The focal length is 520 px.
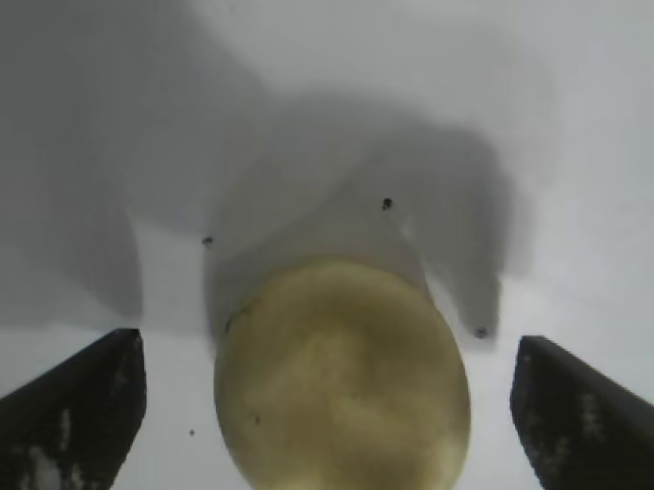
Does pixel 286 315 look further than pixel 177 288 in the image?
No

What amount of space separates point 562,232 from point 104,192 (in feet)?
0.347

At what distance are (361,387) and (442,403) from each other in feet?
0.057

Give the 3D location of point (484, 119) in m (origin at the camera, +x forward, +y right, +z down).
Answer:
(0.117, 0.034, -0.025)

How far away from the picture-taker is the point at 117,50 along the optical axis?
4.55 inches

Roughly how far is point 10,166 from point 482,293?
0.113 m

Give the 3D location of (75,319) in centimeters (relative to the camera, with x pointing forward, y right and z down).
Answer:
(12.8, -6.2, 2.1)

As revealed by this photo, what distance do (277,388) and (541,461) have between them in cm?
5.7

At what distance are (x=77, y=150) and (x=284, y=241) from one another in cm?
5.1

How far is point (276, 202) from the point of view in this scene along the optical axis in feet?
0.398

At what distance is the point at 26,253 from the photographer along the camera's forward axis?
4.91 inches

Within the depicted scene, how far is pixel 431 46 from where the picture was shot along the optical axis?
11.4 cm

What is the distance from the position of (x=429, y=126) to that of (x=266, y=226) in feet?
0.143

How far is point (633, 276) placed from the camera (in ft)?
0.405

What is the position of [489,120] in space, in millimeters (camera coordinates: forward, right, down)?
(117, 35, -25)

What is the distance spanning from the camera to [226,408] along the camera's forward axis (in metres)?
0.106

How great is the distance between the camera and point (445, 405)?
0.343 ft

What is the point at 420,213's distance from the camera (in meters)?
0.121

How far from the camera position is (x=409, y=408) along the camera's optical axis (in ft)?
0.335
